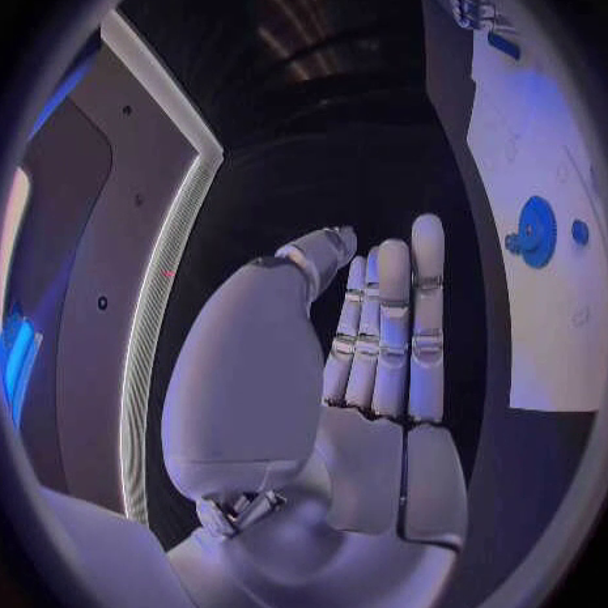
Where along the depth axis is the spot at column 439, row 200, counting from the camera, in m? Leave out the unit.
0.479
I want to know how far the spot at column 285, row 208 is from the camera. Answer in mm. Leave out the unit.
833
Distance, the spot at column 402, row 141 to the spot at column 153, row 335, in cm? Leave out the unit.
216.3
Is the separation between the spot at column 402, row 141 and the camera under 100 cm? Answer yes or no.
yes
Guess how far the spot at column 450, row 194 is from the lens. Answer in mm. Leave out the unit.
469
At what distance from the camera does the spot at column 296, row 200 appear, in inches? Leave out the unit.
31.9
